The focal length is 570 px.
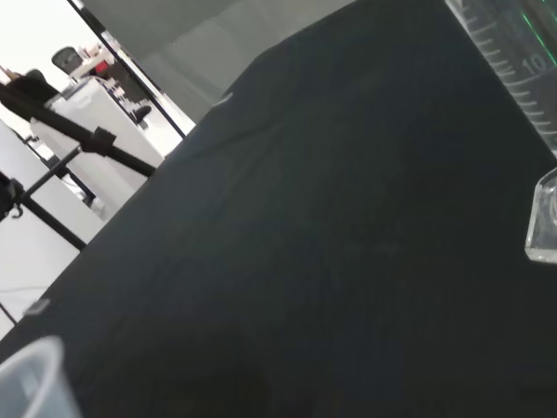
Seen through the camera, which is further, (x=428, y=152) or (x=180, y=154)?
(x=180, y=154)

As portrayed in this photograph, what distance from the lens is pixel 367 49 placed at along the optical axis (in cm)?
64.4

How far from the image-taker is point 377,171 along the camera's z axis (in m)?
0.412

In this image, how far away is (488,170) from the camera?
33.2 cm

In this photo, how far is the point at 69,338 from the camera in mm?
516

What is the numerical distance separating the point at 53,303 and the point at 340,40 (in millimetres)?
470

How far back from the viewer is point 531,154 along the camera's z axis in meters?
0.320

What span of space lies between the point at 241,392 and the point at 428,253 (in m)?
0.127

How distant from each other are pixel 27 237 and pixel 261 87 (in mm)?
1232

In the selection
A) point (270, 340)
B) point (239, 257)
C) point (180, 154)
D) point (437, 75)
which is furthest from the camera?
point (180, 154)

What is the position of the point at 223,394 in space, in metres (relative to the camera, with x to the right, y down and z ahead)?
(-0.031, 0.104, 0.321)

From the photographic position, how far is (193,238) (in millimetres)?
523

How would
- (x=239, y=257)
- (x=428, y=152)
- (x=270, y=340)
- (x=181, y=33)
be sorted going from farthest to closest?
1. (x=181, y=33)
2. (x=239, y=257)
3. (x=428, y=152)
4. (x=270, y=340)

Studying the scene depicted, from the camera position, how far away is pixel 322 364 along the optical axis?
29.1cm

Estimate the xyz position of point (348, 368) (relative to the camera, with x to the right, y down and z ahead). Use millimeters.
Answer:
(34, 78, 278)

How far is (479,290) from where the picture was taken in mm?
265

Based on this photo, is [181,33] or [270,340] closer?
[270,340]

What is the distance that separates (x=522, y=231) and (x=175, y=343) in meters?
0.240

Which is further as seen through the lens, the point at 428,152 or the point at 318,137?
the point at 318,137

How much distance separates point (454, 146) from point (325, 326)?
152 mm

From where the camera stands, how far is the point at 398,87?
0.509m

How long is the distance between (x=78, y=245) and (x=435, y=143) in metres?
1.005

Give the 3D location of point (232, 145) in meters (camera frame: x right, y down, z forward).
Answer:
(-0.054, -0.075, 0.672)
